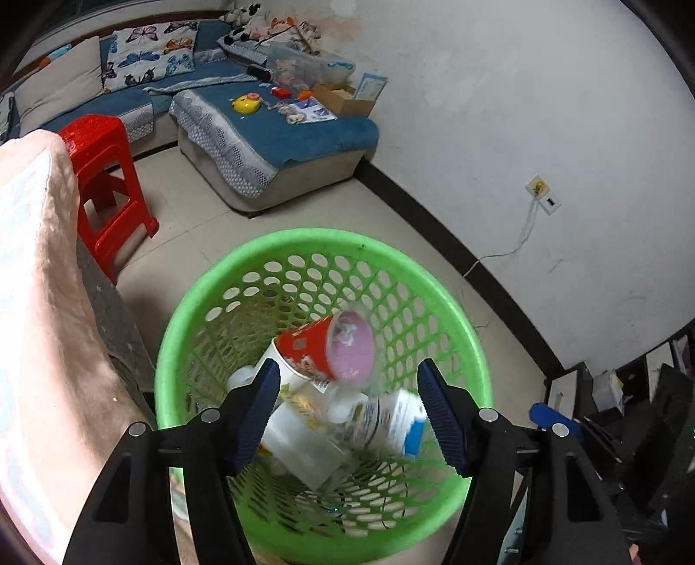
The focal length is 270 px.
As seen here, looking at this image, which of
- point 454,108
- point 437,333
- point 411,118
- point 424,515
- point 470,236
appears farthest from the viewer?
point 470,236

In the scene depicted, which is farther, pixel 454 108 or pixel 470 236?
pixel 470 236

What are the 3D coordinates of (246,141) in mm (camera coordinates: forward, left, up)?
(753, 339, 517)

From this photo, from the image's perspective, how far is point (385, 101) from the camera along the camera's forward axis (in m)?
1.096

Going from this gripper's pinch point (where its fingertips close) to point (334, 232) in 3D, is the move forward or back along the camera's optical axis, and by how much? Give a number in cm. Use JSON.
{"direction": "forward", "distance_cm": 11.0}

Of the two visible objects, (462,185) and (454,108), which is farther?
(462,185)

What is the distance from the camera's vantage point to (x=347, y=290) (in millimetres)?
293

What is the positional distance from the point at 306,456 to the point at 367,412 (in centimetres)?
8.4

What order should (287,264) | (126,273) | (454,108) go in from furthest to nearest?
(454,108)
(126,273)
(287,264)

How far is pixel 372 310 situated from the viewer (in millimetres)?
306

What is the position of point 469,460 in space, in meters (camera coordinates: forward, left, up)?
(0.060, -0.035, -0.047)

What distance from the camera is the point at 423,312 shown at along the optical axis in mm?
272

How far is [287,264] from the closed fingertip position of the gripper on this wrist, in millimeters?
134

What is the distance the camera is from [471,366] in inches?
9.21

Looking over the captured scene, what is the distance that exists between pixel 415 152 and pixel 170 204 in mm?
1164

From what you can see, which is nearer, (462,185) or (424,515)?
(424,515)

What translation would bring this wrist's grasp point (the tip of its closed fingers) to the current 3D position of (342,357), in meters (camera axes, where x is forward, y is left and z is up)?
(0.144, 0.005, -0.029)

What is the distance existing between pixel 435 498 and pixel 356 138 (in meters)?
1.272

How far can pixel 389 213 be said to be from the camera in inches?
55.11

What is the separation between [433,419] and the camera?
0.093 m

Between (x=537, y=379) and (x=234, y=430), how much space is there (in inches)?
67.86

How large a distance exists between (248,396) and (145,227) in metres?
1.017

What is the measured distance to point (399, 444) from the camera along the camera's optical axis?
8.91 inches

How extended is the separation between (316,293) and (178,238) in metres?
0.851

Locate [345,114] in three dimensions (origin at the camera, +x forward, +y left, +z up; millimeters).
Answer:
(1070, 6, 860)

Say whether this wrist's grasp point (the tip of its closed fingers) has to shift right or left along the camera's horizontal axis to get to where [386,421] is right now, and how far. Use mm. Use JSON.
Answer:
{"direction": "right", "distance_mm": 39}

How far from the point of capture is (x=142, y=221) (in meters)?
0.720
